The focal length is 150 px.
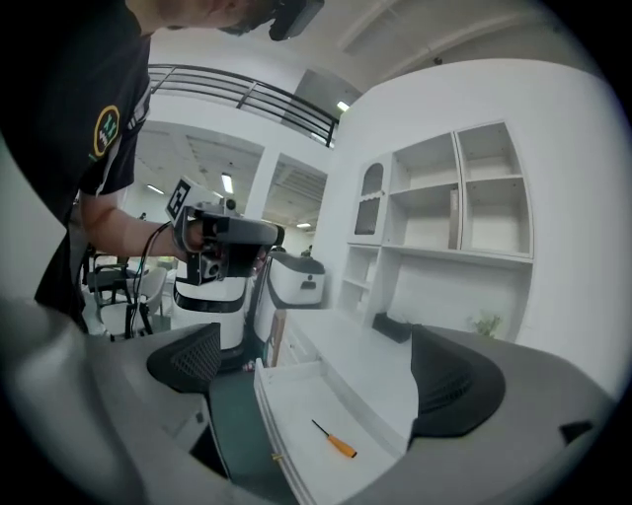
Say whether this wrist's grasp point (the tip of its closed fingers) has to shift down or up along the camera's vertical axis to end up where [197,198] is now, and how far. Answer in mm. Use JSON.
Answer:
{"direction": "up", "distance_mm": 131}

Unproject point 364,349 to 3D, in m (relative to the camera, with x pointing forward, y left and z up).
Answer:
(0.594, -0.226, -0.429)

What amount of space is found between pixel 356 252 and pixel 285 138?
5.672ft

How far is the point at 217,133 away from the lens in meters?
1.303

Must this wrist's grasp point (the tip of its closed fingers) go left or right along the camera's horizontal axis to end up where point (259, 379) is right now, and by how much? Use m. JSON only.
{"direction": "left", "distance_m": 0.171}

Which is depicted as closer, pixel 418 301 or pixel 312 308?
pixel 418 301

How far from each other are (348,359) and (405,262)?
2.229 ft

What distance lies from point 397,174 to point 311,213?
3794mm

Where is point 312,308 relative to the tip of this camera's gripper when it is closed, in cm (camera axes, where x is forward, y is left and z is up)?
(124.0, 1.5, -44.2)

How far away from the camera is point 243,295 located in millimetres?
1071

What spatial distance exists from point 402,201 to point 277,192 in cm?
318.1

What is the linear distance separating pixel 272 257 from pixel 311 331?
2.707ft

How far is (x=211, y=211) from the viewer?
0.614 ft

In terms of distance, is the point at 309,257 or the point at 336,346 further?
the point at 309,257

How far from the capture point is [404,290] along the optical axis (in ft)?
2.755

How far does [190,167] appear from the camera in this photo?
2248 millimetres

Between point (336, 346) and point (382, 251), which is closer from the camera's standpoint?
point (336, 346)

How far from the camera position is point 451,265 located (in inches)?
24.61

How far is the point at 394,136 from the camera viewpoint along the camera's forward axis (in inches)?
41.52

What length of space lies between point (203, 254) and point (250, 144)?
2.018 meters

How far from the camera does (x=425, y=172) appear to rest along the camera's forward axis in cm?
80.3

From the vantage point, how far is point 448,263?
2.109 ft

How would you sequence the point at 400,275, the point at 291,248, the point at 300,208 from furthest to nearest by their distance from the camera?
the point at 291,248 → the point at 300,208 → the point at 400,275

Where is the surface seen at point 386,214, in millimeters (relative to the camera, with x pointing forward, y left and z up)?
(780, -404, 230)

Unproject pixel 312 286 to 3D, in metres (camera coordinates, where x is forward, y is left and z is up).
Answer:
(1.313, 0.021, -0.280)

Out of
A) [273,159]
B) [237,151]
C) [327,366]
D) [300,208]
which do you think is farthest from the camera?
[300,208]

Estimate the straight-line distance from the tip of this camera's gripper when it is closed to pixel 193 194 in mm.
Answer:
215
